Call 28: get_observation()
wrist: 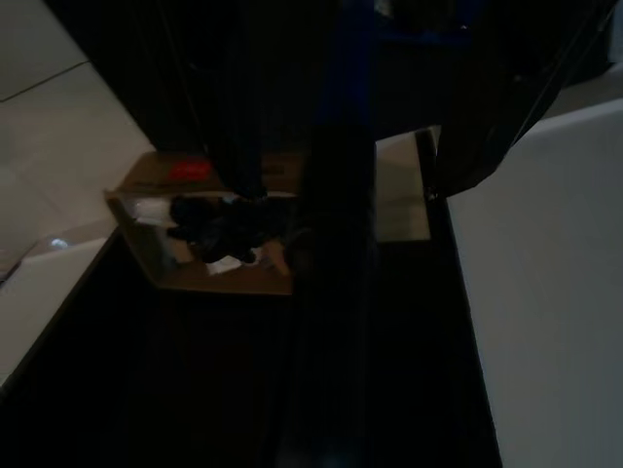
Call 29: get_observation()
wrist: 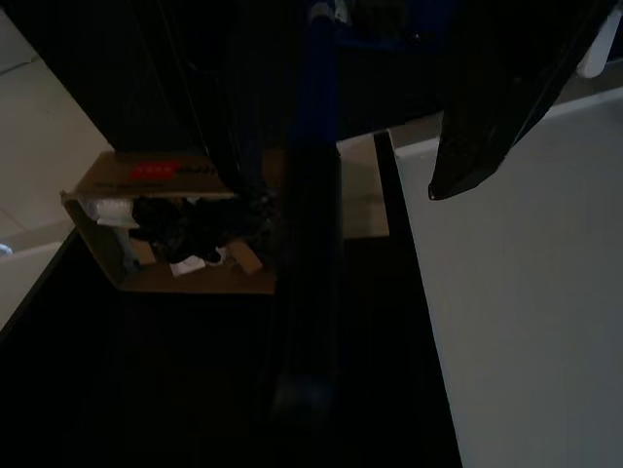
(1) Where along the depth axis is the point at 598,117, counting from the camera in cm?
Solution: ~61.3 cm
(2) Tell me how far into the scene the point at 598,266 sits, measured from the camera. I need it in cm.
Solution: ~44.7 cm
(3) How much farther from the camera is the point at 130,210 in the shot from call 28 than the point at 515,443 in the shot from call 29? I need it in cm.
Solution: 41.7 cm
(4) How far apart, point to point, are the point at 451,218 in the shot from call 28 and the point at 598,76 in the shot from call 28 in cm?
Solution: ~39.1 cm
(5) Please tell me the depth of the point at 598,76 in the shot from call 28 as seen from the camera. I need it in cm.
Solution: ~65.4 cm
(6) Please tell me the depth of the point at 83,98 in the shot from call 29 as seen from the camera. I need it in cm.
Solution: ~73.7 cm
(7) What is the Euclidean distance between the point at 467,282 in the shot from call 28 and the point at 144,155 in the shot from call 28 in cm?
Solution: ~70.5 cm
